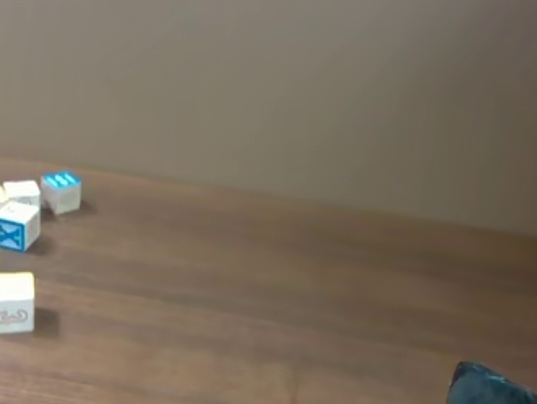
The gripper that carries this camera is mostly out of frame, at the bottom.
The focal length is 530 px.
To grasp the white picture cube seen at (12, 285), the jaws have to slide left.
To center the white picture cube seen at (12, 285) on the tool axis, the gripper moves 13 cm left and 14 cm down.
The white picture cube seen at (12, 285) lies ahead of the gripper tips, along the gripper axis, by 24 cm.
